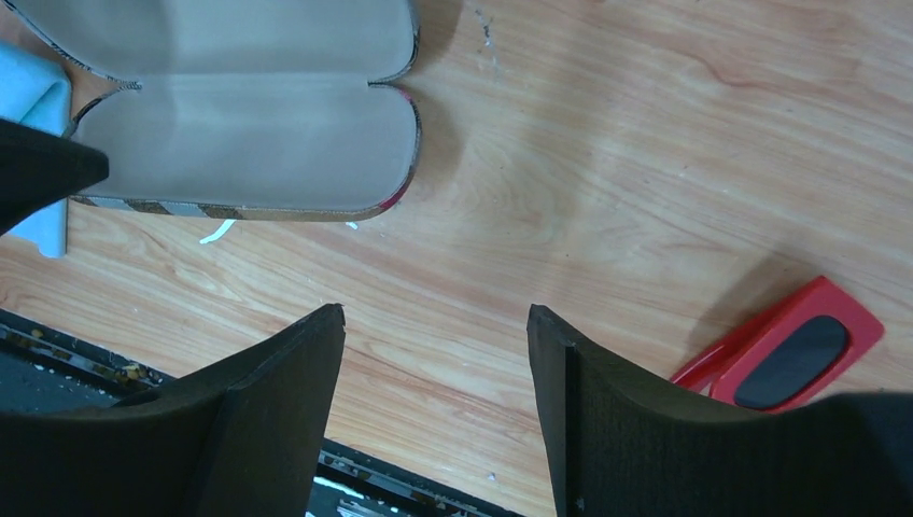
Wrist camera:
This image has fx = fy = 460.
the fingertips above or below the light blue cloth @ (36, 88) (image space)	below
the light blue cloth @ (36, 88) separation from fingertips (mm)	227
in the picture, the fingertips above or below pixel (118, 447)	above
